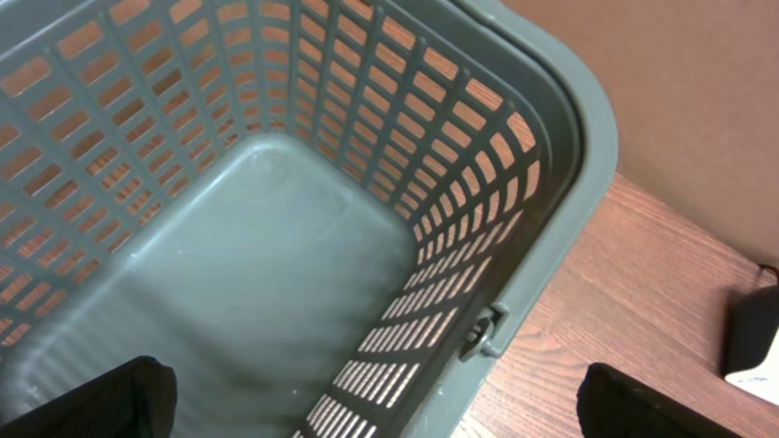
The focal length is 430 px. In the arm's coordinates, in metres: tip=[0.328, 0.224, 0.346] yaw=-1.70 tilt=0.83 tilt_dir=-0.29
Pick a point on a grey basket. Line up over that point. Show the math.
Grey basket: at (279, 178)
Where the gripper would land: (308, 389)
Offset right in the image: about -0.044 m
Offset up in the image: about 0.213 m
Image right, in the arm's axes = (cos(yaw), sin(yaw)) = (cos(-1.70), sin(-1.70)) = (-0.129, -0.992)
Image up, in the arm's axes = (-sin(yaw), cos(yaw)) = (0.992, -0.129)
Move = offset right * image right + offset up * image up = -0.044 * (-0.129, -0.992) + 0.213 * (0.992, -0.129) = (0.217, 0.016) m
New position = tip + move = (0.328, 0.224) + (0.217, 0.016) = (0.545, 0.240) m
Distance to move = sqrt(0.217^2 + 0.016^2) = 0.218 m
Lined up already (within 0.02 m)? 0.218 >= 0.02, so no
